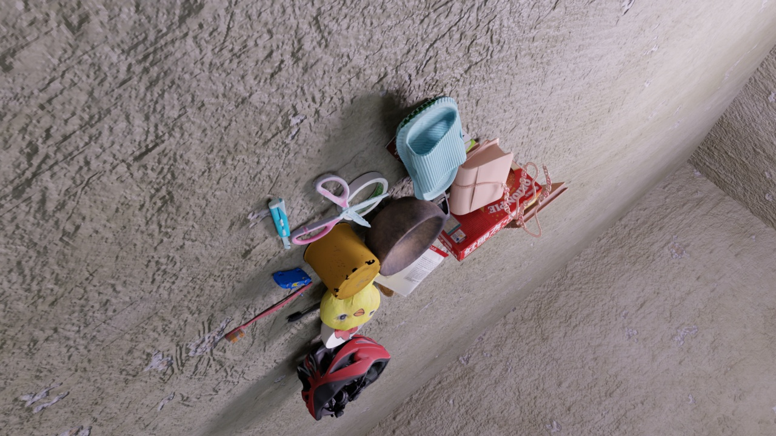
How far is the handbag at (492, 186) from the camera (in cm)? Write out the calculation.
Edges: (449, 212), (530, 233)
Real span across the view: about 16.0 cm
Apparent span = sqrt((530 - 449)^2 + (233 - 212)^2) = 84 px
Focal length: about 560 px
Depth = focal length * real span / apparent span = 560 * 16.0 / 84 = 106.7 cm
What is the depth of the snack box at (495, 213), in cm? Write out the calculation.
Edges: (442, 244), (533, 177)
Real span across the view: about 24.5 cm
Apparent span = sqrt((533 - 442)^2 + (244 - 177)^2) = 113 px
Depth = focal length * real span / apparent span = 560 * 24.5 / 113 = 121.4 cm
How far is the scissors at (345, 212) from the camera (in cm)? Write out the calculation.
Edges: (291, 242), (387, 181)
Real span across the view: about 17.5 cm
Apparent span = sqrt((387 - 291)^2 + (242 - 181)^2) = 114 px
Depth = focal length * real span / apparent span = 560 * 17.5 / 114 = 86.0 cm
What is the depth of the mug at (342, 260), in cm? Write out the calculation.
Edges: (322, 237), (363, 288)
Real span across the view: about 11.4 cm
Apparent span = sqrt((363 - 322)^2 + (288 - 237)^2) = 65 px
Depth = focal length * real span / apparent span = 560 * 11.4 / 65 = 98.2 cm
